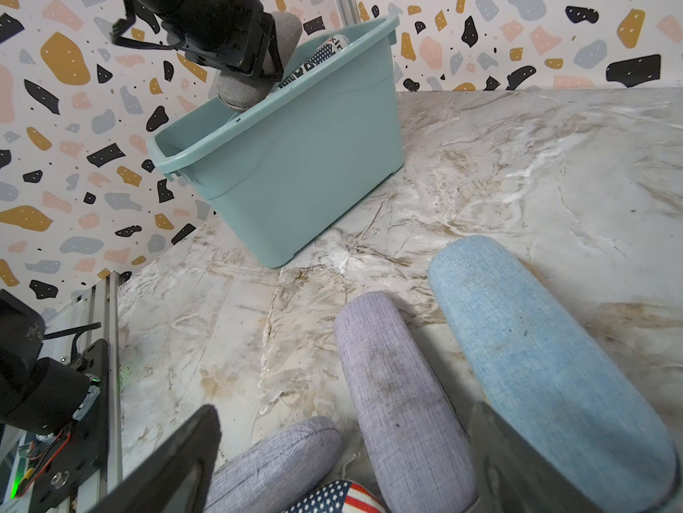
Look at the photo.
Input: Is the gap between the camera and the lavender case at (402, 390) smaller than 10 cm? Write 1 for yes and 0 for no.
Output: 0
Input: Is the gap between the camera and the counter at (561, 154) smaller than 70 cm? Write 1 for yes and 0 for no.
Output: 1
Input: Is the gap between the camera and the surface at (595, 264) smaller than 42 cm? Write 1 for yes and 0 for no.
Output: 1
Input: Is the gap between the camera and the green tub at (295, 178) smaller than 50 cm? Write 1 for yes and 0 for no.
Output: 1
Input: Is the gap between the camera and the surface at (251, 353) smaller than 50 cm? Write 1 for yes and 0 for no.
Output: 1
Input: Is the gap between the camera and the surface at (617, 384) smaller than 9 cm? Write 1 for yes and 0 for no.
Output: 0
